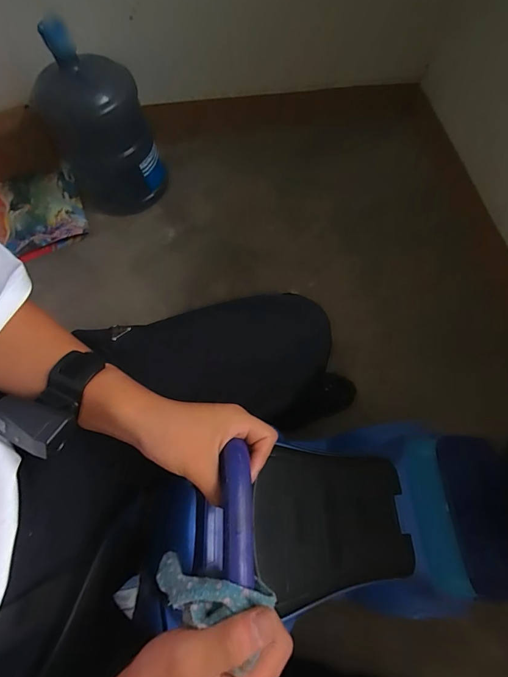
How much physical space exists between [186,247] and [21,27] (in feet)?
2.024

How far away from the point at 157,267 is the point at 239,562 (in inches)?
37.73

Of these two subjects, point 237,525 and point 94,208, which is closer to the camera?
point 237,525

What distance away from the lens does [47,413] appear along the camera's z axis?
0.301 m

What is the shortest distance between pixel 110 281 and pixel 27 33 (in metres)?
0.624

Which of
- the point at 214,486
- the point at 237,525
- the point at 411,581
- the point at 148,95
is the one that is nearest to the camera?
the point at 237,525

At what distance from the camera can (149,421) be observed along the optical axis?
30.7 cm

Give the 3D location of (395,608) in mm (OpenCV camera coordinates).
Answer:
(204, 383, 533)

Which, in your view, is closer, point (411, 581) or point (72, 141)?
point (411, 581)

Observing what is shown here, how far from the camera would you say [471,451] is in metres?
0.529

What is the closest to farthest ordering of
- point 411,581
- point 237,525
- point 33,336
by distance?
1. point 237,525
2. point 33,336
3. point 411,581

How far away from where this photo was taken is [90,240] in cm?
109.9

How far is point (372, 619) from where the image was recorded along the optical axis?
2.398 feet

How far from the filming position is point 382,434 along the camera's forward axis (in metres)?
0.621

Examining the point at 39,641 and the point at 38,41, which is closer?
the point at 39,641

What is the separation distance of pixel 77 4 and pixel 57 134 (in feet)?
1.107

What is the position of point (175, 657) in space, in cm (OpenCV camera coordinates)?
(-4.8, 19.7, 23.9)

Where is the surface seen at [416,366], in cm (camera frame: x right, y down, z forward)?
(36.8, 5.8, 78.3)

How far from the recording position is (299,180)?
1.134m

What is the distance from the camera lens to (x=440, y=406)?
78.5 centimetres

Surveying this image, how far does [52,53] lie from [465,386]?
1.187 m

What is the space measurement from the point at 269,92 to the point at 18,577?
1228mm

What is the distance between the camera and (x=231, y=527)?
0.267 meters
